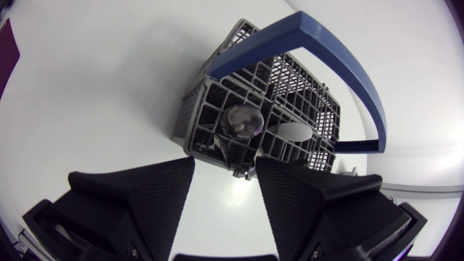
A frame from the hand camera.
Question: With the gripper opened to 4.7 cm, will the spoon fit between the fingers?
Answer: Yes

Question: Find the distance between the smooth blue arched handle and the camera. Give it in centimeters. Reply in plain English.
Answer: From where the picture was taken, the smooth blue arched handle is about 6.2 cm away.

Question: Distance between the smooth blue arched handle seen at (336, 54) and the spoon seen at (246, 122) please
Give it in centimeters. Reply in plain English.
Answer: The estimated distance from the spoon to the smooth blue arched handle is 7.9 cm.

